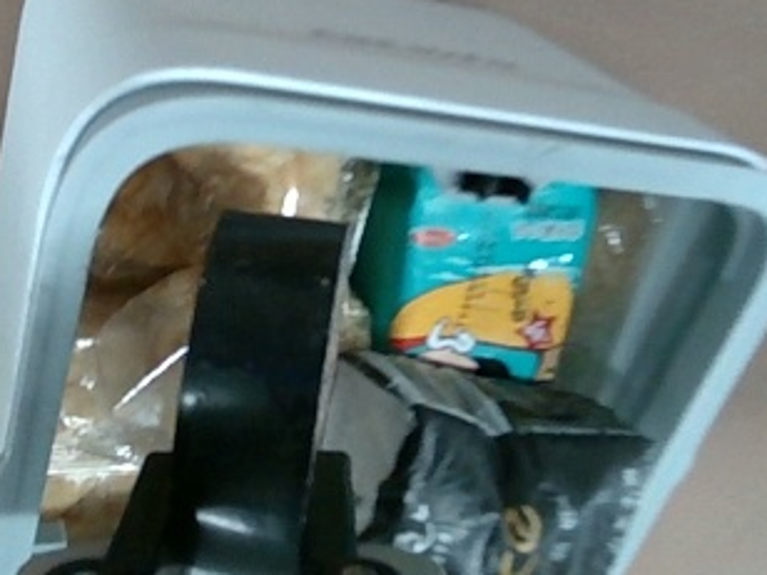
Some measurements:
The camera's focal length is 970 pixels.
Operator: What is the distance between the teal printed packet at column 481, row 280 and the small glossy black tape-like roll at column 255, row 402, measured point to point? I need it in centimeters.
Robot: That's roughly 7.0 cm.
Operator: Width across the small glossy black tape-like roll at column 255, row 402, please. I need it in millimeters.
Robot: That'd be about 19 mm.
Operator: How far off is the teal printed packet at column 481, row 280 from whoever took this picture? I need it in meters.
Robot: The depth is 0.190 m.
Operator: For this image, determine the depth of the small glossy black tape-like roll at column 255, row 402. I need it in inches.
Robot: It's 5.3 in away.
